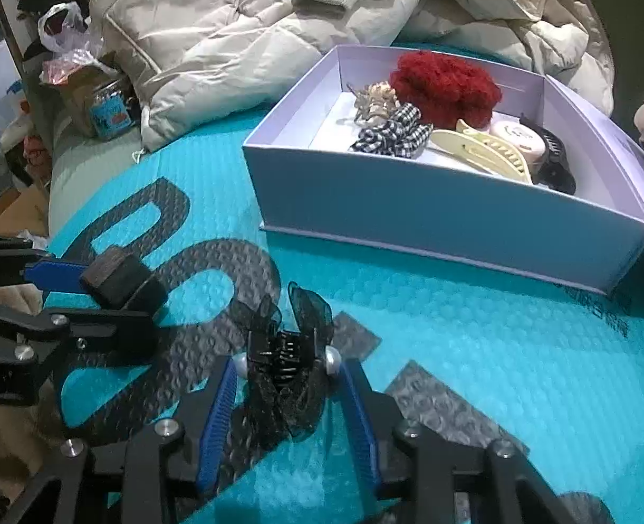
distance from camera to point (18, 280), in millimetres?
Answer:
119 millimetres
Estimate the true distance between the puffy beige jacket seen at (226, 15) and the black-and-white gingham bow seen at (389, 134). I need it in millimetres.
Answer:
284 millimetres
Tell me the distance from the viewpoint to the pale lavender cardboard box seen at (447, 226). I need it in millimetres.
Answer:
152 millimetres
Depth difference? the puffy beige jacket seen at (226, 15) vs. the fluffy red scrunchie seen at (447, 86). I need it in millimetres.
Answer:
76 millimetres
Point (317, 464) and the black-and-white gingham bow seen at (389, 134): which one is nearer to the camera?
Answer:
Point (317, 464)
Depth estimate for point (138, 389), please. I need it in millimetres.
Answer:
128 millimetres
